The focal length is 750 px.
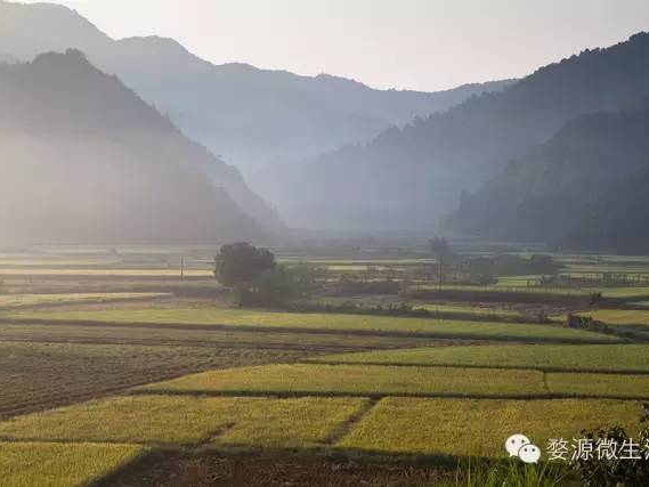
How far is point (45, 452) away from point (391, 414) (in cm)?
1268

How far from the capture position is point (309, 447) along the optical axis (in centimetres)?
2489

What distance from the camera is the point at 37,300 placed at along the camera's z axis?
230ft

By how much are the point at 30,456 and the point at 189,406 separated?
8.23m

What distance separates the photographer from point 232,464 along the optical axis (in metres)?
24.1

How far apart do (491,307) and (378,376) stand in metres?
37.9

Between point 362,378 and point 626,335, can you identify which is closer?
point 362,378

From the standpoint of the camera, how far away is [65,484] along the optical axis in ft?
67.3

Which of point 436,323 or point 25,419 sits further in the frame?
point 436,323

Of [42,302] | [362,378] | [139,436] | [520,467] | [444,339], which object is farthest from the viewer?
[42,302]

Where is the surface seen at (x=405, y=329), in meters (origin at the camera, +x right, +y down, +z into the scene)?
(5.91, 6.25, 55.03)

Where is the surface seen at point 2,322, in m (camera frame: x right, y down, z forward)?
(-24.53, 6.01, 57.52)

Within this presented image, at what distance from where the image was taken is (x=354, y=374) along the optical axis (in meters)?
37.4

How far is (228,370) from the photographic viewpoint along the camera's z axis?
128 ft

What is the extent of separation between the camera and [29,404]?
3123cm

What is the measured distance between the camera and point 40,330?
53.4m

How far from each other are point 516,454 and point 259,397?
70.0ft

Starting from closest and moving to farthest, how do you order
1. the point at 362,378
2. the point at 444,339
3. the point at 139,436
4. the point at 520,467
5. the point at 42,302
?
the point at 520,467 → the point at 139,436 → the point at 362,378 → the point at 444,339 → the point at 42,302

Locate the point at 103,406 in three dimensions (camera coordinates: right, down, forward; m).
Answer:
(-8.91, 6.57, 30.37)

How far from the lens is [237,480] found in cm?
2277

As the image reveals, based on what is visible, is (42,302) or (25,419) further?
(42,302)

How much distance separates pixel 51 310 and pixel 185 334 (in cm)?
1793

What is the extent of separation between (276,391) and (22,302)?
141ft
